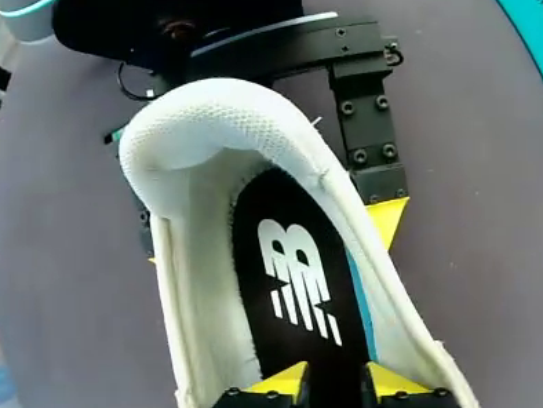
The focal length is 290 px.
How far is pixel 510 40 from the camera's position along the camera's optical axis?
0.542 feet

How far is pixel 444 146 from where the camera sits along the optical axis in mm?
159

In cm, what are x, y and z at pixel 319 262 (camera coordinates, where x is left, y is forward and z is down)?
(-2.1, 12.3, 2.5)

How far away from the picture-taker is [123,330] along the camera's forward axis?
177 millimetres

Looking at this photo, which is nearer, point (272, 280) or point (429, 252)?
point (272, 280)

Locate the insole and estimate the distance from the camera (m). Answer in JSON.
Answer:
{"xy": [298, 277], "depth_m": 0.125}

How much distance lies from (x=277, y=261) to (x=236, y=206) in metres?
0.031

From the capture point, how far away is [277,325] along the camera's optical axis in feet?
0.409

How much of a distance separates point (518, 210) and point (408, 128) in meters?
0.095

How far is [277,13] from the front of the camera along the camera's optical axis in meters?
0.099

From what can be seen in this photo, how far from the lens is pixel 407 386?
75mm

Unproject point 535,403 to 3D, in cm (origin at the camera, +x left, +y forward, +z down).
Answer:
(-19.5, 11.0, 14.6)

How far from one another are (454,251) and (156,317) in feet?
0.642

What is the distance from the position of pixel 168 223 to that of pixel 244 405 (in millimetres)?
61

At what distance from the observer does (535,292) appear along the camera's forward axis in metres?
0.129

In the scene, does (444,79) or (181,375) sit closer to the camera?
(181,375)

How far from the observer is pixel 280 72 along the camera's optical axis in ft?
0.332

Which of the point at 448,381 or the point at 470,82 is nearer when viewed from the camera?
the point at 448,381
